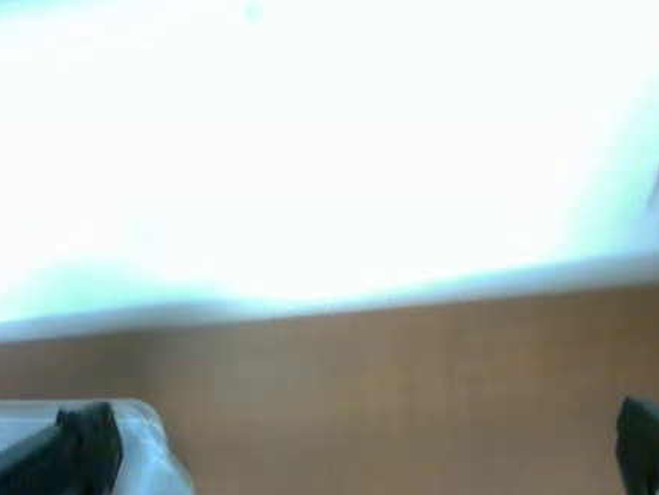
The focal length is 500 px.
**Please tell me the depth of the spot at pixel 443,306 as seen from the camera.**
The spot at pixel 443,306 sits about 62 centimeters away.

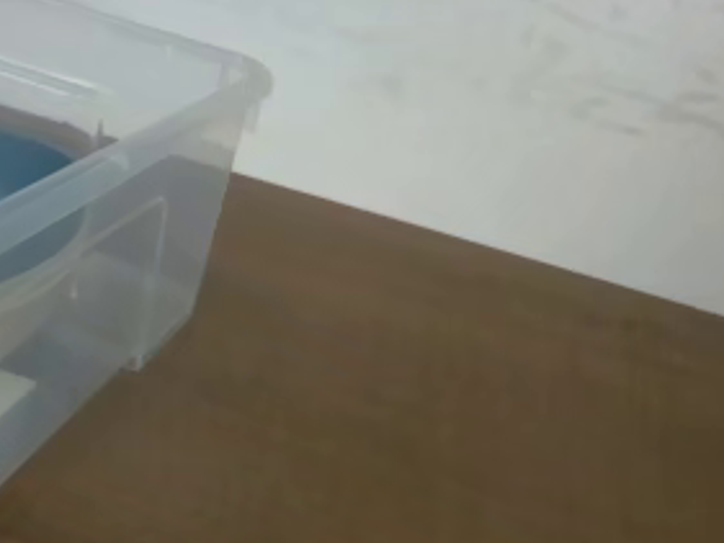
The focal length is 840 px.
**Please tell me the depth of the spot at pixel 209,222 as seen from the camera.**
The spot at pixel 209,222 sits about 41 centimeters away.

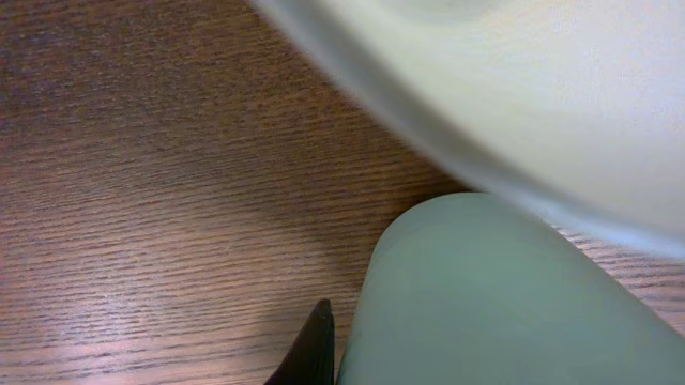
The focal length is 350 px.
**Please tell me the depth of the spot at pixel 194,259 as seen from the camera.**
The spot at pixel 194,259 sits about 12 centimeters away.

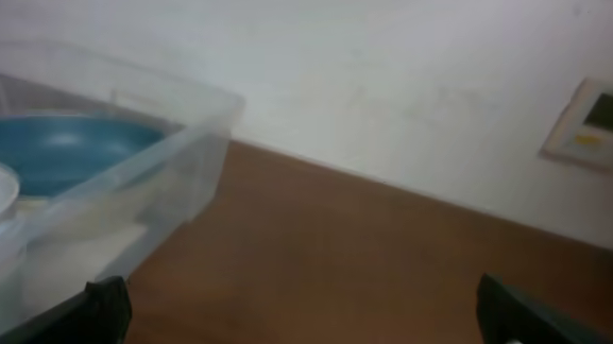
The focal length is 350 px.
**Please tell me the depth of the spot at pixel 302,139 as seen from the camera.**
The spot at pixel 302,139 sits about 64 centimeters away.

